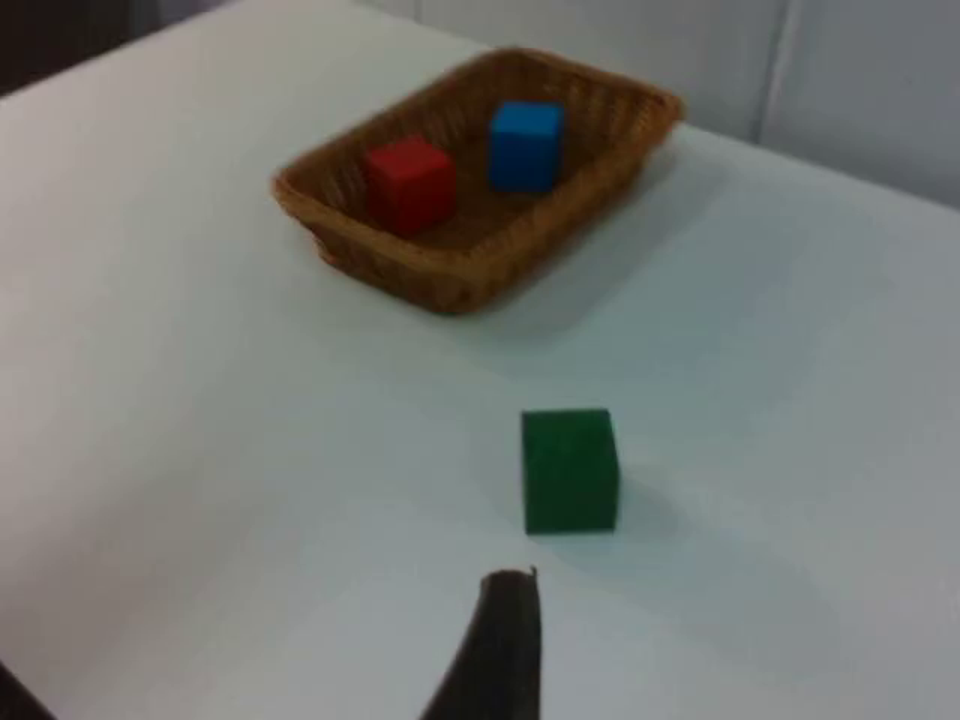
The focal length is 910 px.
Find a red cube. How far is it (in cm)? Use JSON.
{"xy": [411, 176], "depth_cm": 65.5}
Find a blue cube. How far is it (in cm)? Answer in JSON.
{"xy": [525, 128], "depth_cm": 69.7}
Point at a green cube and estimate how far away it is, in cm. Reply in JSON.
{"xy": [572, 468], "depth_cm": 46.8}
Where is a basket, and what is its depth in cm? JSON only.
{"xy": [452, 269], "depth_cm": 56.8}
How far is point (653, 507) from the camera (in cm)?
50.9
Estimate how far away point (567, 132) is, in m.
0.784
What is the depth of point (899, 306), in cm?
62.7
